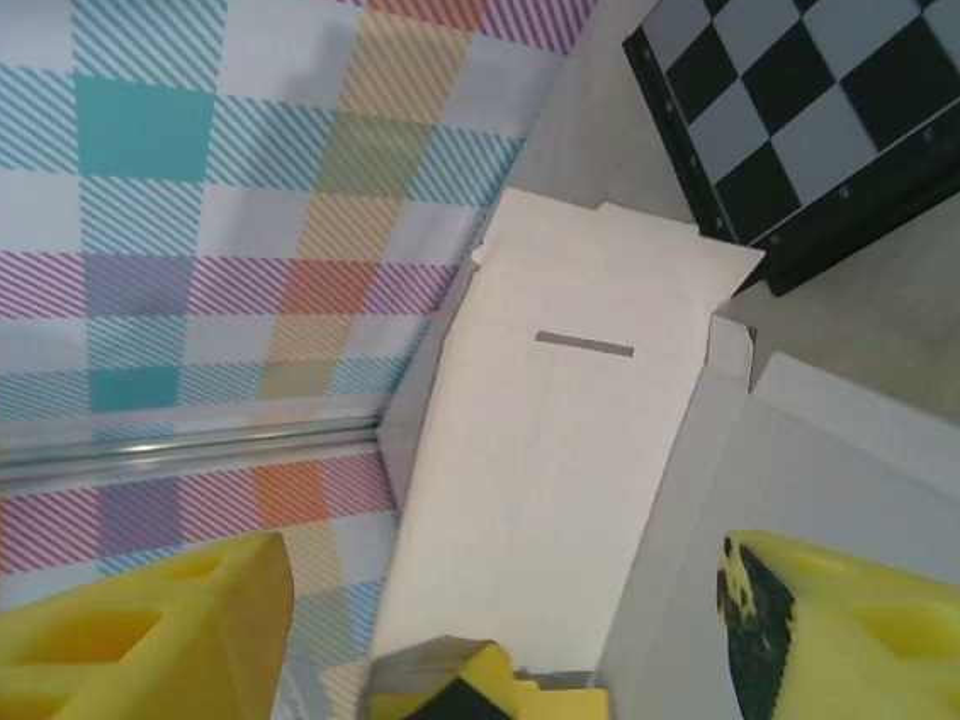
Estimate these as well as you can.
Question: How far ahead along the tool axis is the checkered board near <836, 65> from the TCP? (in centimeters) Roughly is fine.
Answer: ~25cm

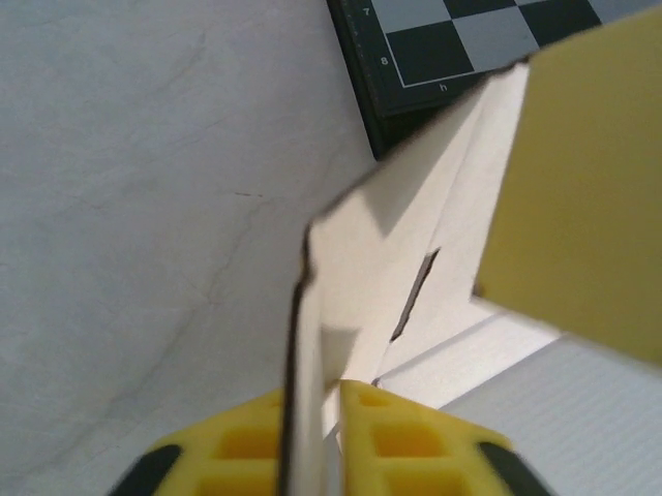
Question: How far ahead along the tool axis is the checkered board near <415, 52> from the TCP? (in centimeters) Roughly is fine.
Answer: ~18cm

